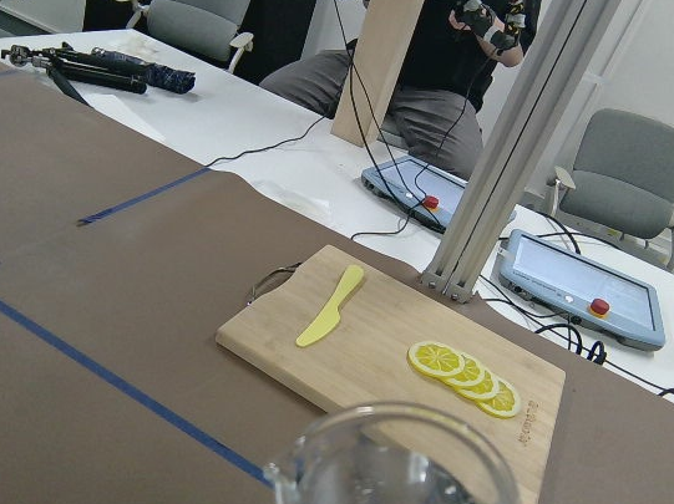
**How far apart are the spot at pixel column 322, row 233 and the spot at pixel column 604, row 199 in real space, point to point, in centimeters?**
171.2 centimeters

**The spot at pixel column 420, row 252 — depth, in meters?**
1.060 meters

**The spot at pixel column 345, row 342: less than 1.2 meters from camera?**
yes

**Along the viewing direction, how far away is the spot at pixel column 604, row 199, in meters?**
2.166 meters

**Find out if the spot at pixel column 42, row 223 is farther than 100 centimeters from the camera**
no

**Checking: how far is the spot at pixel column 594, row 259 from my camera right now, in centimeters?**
123.5 centimeters

